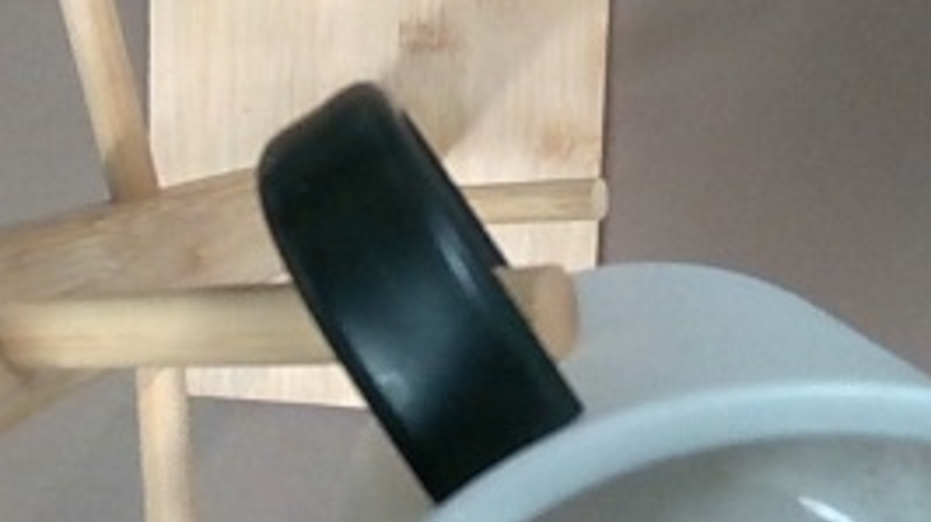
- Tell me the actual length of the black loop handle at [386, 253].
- About 35 mm.
